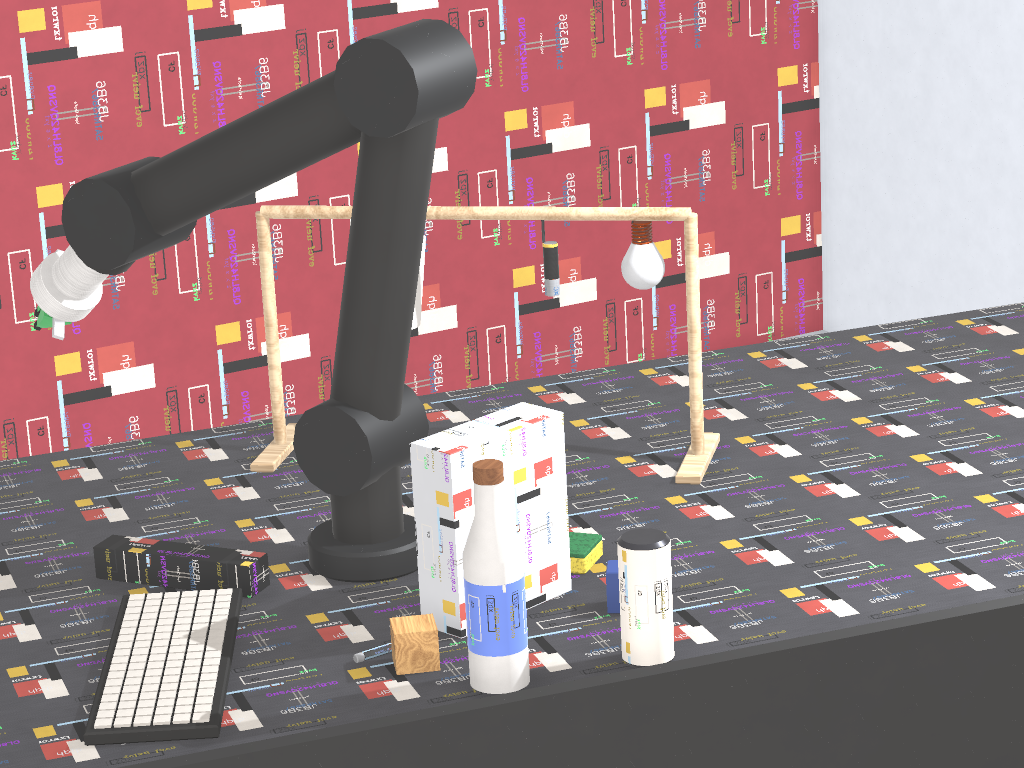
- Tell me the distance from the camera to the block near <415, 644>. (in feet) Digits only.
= 8.9
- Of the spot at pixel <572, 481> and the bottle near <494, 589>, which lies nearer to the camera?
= bottle near <494, 589>
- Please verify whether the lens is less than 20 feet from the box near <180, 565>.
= Yep.
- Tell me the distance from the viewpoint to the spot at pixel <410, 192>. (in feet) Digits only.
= 9.3
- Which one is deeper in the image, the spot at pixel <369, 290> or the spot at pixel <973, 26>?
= spot at pixel <973, 26>
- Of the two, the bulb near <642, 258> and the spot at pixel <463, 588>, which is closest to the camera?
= spot at pixel <463, 588>
